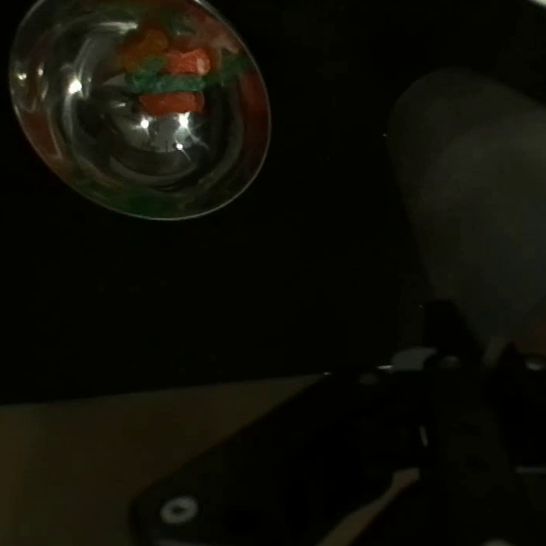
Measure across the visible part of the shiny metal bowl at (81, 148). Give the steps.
Real span ≈ 12.2 cm
Opposite edges: (14, 109), (269, 109)
Span in pixels = 269 - 14 = 255 px
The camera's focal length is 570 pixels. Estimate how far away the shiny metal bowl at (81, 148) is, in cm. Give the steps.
Distance from the camera = focal length × real span / span in pixels = 570 × 12.2 / 255 = 27.3 cm
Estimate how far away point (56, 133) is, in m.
0.29
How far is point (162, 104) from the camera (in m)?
0.31
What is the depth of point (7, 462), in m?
0.45
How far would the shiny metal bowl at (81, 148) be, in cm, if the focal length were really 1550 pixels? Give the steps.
Distance from the camera = focal length × real span / span in pixels = 1550 × 12.2 / 255 = 74.2 cm
